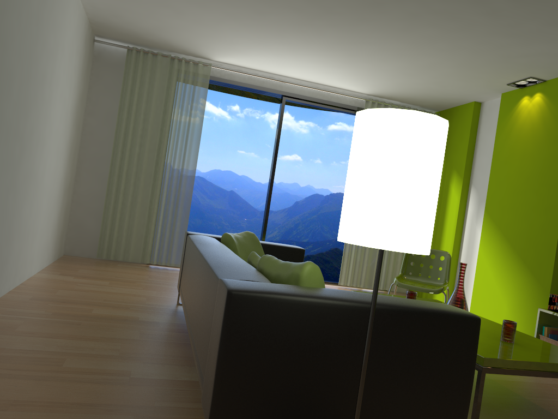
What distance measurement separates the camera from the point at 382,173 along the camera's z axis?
1.36 m

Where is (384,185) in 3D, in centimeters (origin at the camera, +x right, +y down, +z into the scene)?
(30, -7, 135)

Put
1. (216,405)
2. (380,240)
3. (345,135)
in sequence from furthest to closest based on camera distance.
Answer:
(345,135) → (216,405) → (380,240)

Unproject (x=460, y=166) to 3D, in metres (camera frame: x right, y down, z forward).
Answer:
(2.32, -0.55, 6.20)

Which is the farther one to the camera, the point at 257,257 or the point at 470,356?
the point at 257,257

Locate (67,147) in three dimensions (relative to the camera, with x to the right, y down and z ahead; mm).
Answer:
(-2229, -659, 5101)

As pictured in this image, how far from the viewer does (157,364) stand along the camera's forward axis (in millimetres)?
2598

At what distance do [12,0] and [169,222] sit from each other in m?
3.44

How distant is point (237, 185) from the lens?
495 inches

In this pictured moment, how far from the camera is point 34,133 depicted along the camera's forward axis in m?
3.73

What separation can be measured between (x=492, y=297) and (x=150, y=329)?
3.80 meters

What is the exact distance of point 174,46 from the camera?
5.67 m

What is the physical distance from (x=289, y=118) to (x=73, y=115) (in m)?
8.10

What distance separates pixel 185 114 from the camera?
5982mm

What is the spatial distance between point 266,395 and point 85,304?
95.9 inches

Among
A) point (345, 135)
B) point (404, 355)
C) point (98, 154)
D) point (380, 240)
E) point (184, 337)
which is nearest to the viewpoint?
point (380, 240)

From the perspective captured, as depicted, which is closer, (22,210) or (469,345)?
(469,345)

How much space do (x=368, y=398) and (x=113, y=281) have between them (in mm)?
3470

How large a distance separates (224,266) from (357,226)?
3.19ft

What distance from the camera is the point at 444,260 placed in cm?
476

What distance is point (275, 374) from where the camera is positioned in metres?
1.67

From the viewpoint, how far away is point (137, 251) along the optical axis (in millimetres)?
5903

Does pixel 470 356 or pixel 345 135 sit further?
pixel 345 135
